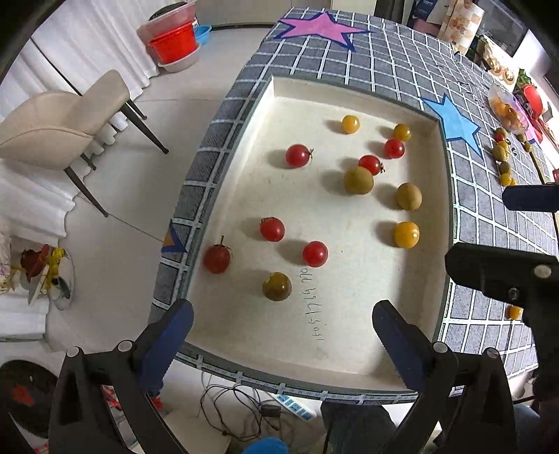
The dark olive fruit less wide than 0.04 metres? Yes.
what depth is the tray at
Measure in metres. 0.188 metres.
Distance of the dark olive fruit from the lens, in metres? 0.160 metres.
